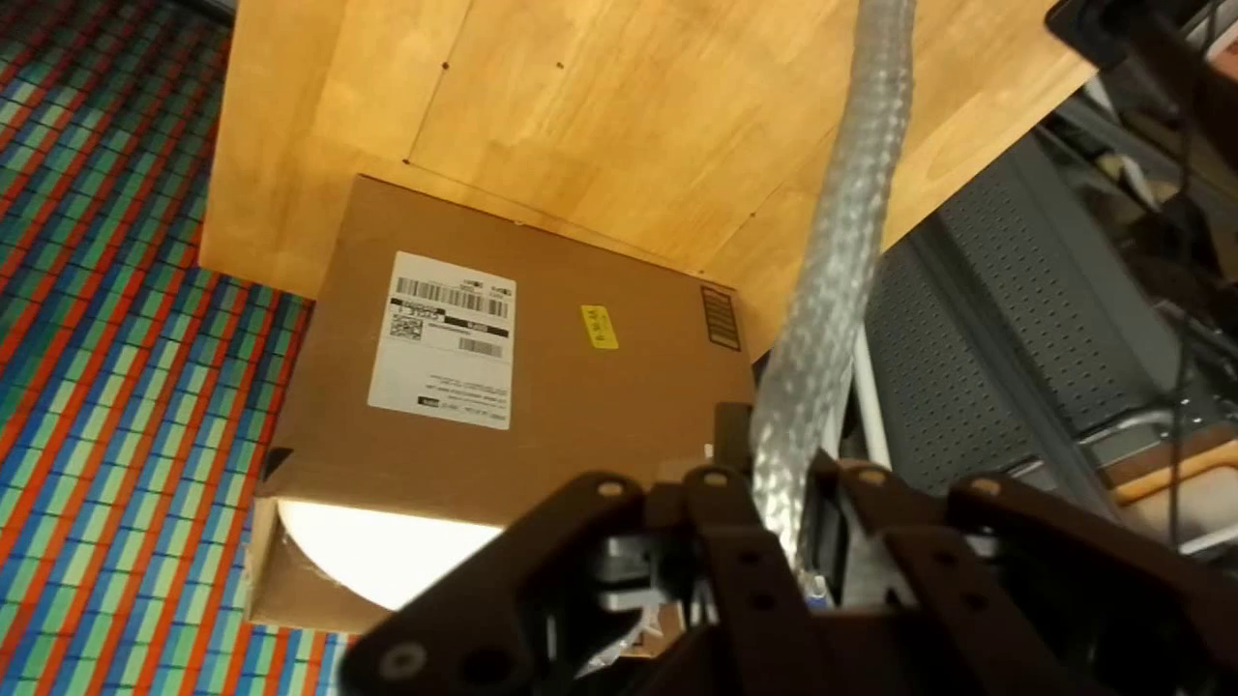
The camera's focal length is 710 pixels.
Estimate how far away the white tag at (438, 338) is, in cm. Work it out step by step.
Real size ~ 10.1 cm
Opposite edges: (382, 328), (512, 351)
Apparent size = sqrt((512 - 382)**2 + (351 - 328)**2) = 132 px
Distance = focal length * real size / apparent size = 710 * 10.1 / 132 = 54.3 cm
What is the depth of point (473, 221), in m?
0.651
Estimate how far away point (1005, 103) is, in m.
0.598
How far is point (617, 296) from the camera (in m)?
0.676
